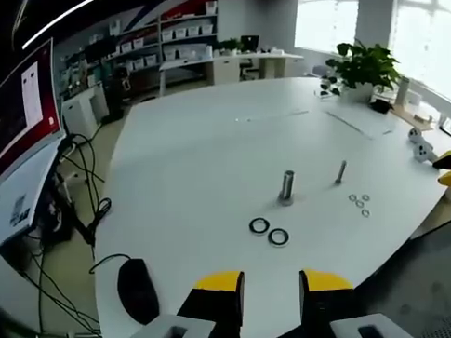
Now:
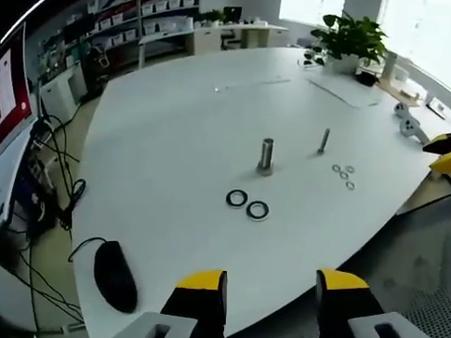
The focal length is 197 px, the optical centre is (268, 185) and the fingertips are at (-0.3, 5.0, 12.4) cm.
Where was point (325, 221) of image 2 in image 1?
[342, 247]
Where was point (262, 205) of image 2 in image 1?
[283, 232]
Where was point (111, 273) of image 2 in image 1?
[134, 288]
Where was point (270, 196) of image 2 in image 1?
[290, 223]
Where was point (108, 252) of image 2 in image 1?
[132, 269]
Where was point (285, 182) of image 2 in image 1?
[305, 212]
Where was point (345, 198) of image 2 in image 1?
[360, 225]
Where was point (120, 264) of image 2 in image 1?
[144, 281]
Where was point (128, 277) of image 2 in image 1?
[151, 292]
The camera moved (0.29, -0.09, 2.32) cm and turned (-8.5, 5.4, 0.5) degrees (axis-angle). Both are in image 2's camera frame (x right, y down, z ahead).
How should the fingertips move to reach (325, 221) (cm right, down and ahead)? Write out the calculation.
In image 1: (342, 247)
Lens distortion: small
Without the rotation = (342, 247) rotated by (8.5, -5.4, -0.5) degrees = (320, 214)
Parallax in y = 214 − 221 = -7 px, too small to triangulate
Estimated depth ≈ 30.6 cm
Right of the camera ≈ 9.2 cm
Down from the camera ≈ 5.8 cm
Offset = (right, down, depth) − fingertips = (9.2, 5.8, 30.6) − (-0.3, 5.0, 12.4) = (9.5, 0.8, 18.2) cm
Would closing now pinch that exact spot? no
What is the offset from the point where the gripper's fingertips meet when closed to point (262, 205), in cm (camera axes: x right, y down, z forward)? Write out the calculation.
In image 1: (283, 232)
Lens distortion: small
Without the rotation = (283, 232) rotated by (8.5, -5.4, -0.5) degrees = (265, 202)
Parallax in x = 265 − 262 = 3 px, too small to triangulate
Estimated depth ≈ 31.3 cm
Right of the camera = (x − centre x) × depth / focal length = (262 − 268) × 31.3 / 197 = -1.0 cm
Down from the camera = (y − centre y) × depth / focal length = (205 − 185) × 31.3 / 197 = 3.2 cm
Offset = (right, down, depth) − fingertips = (-1.0, 3.2, 31.3) − (-0.3, 5.0, 12.4) = (-0.7, -1.8, 18.9) cm
Would closing now pinch that exact spot? no
